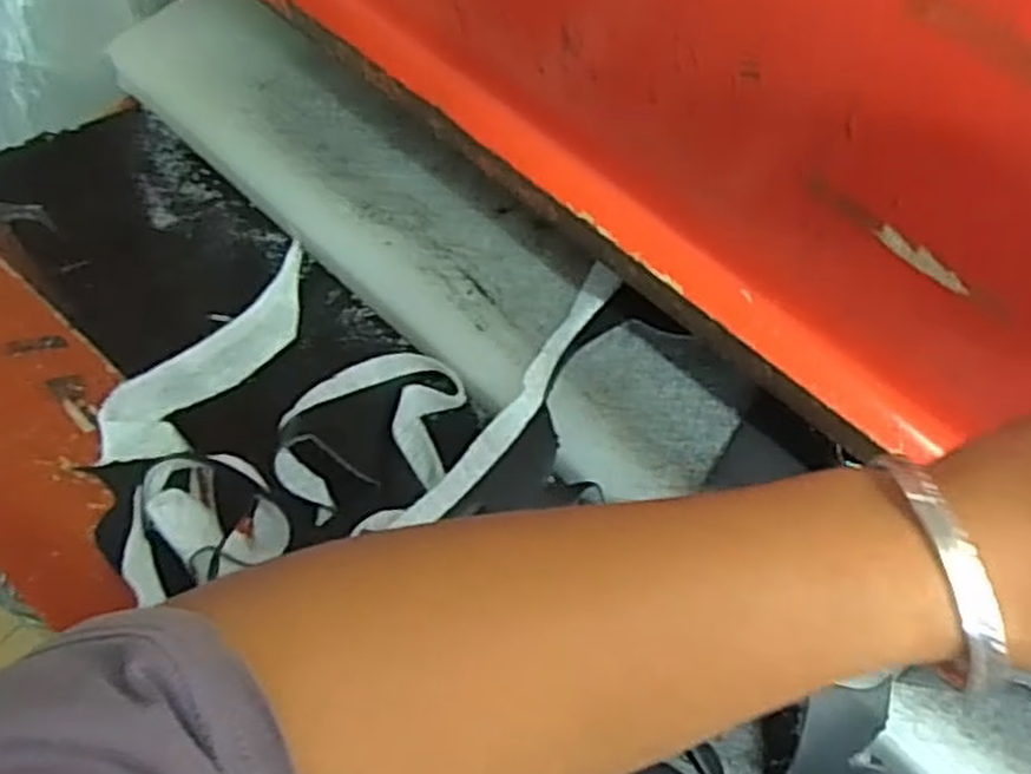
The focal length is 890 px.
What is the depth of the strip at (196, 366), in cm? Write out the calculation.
Edge pixels: (98, 463), (299, 298)
Real size ≈ 15.1 cm
Size in the image = √((299 − 98)² + (463 − 298)²) = 260 px
Distance = focal length × real size ÷ size in the image = 890 × 15.1 ÷ 260 = 51.7 cm
